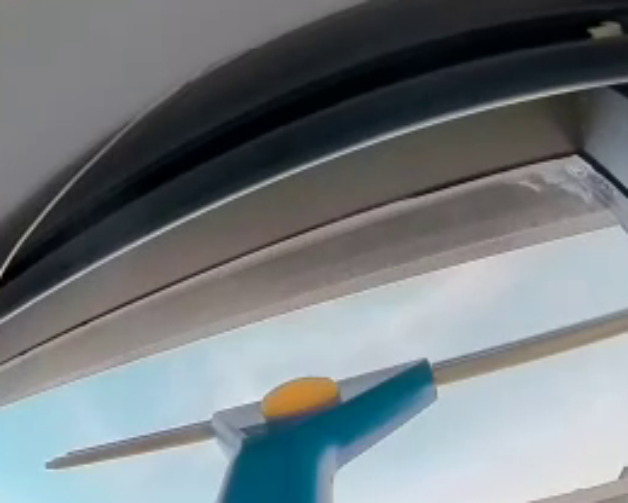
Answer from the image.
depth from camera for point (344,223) Approx. 0.248 meters
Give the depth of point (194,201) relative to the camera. Approx. 0.165 meters
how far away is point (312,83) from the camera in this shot Approx. 0.172 meters
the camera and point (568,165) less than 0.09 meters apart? No
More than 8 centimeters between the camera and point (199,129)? Yes
